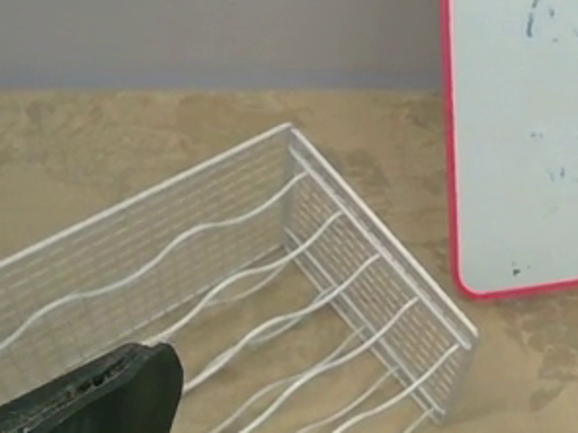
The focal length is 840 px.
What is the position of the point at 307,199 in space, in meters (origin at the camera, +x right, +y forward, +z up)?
(0.016, 0.624, 0.012)

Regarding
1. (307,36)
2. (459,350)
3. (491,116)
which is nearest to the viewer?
(459,350)

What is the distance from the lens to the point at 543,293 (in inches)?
26.89

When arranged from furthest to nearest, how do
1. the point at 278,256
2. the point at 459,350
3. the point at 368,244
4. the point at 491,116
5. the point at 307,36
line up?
the point at 307,36, the point at 278,256, the point at 491,116, the point at 368,244, the point at 459,350

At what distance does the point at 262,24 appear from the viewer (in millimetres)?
756

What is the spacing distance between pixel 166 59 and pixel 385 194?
0.751ft

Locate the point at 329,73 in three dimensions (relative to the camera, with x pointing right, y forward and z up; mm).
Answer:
(40, 804, 136)

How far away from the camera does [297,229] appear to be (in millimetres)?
668

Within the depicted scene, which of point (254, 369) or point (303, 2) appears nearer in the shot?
point (254, 369)

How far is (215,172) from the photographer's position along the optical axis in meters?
0.579

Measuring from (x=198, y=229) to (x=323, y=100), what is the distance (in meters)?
0.282

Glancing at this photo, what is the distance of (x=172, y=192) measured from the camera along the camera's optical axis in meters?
0.577

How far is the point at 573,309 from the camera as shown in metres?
0.675

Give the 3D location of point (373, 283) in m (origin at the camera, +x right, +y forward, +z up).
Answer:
(0.061, 0.594, -0.047)

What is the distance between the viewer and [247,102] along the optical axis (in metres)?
0.799

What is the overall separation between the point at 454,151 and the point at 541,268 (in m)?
0.125

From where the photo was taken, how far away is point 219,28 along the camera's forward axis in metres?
0.758

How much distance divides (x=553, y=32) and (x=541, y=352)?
0.253 metres

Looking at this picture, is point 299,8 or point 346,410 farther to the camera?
point 299,8

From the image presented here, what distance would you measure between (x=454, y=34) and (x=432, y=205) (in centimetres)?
18.3

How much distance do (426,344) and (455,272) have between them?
0.098 metres

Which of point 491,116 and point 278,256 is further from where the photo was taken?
point 278,256

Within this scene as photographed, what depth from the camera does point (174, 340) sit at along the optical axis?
65.5 cm
